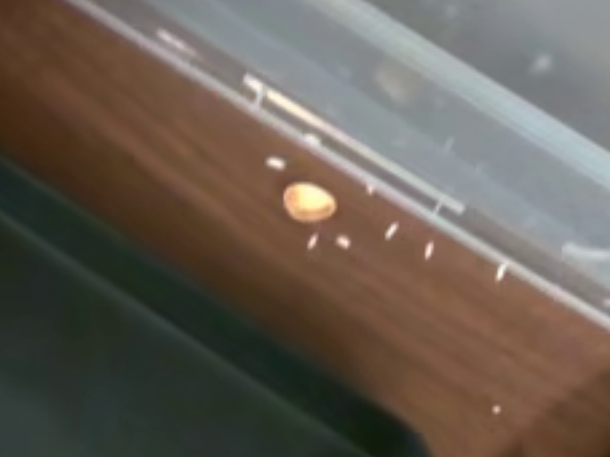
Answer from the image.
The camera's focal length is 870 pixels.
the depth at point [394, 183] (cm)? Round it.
I'd say 36 cm.
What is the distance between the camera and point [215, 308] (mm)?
Roughly 318 mm from the viewpoint.
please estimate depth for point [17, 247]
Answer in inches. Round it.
The depth is 13 in.
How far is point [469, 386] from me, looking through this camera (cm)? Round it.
About 33 cm from the camera.
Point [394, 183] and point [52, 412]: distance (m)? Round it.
Around 0.15 m.
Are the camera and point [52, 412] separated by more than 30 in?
No
